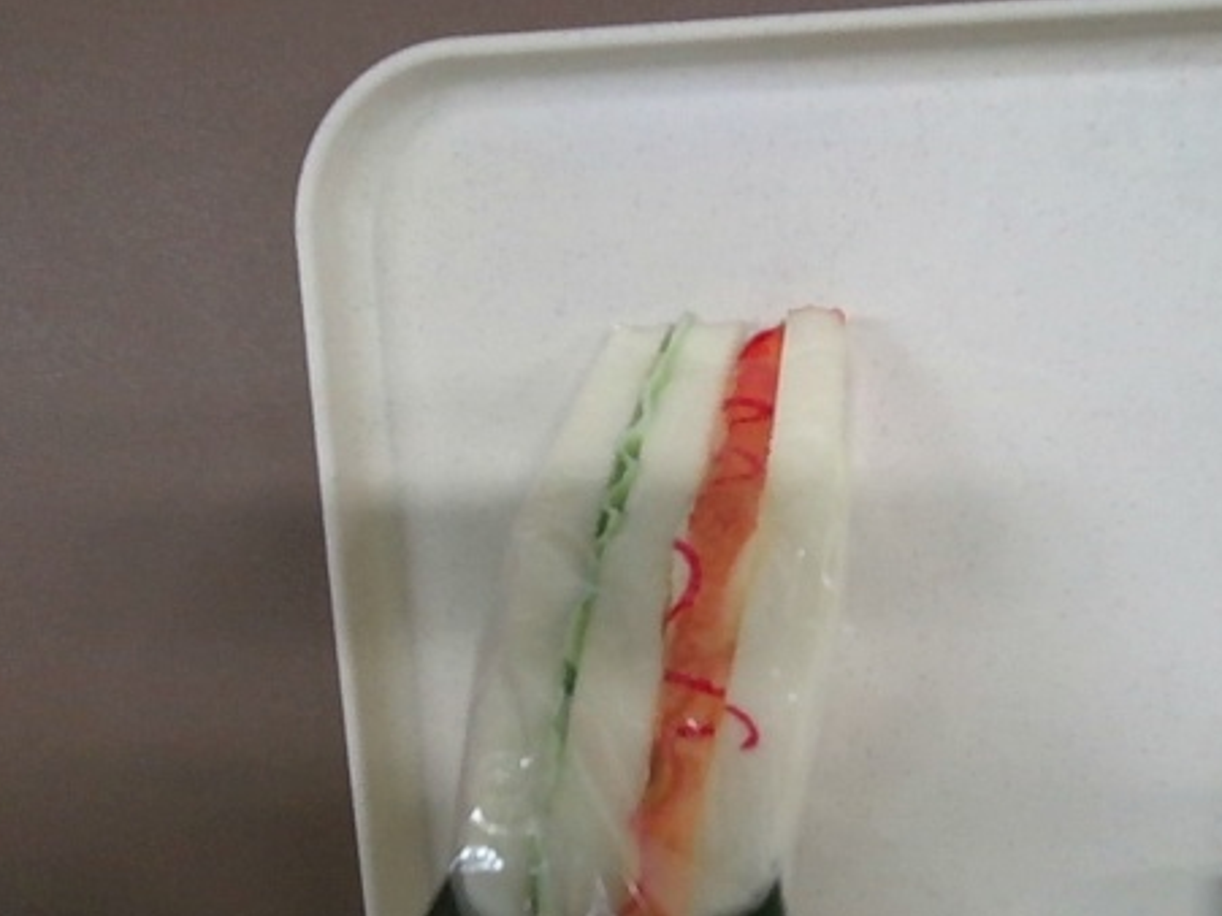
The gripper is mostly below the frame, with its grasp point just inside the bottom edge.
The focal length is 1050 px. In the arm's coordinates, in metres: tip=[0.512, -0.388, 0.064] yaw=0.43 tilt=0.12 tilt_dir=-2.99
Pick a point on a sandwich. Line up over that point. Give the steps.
Sandwich: pixel (657, 705)
Where the gripper would land: (667, 893)
Gap right in the picture ~ 0.002 m
Gap up in the picture ~ 0.034 m
Picture right, in the arm's axes = (cos(yaw), sin(yaw)) = (cos(0.43), sin(0.43)) = (0.909, 0.417)
Picture up, in the arm's axes = (-sin(yaw), cos(yaw)) = (-0.417, 0.909)
Move = gap right * picture right + gap up * picture up = 0.002 * (0.909, 0.417) + 0.034 * (-0.417, 0.909) = (-0.012, 0.032) m
New position = tip + move = (0.512, -0.388) + (-0.012, 0.032) = (0.500, -0.356) m
Distance to move = sqrt((-0.012)**2 + 0.032**2) = 0.034 m
Lined up before the move (within 0.02 m)? 0.034 >= 0.02, so no
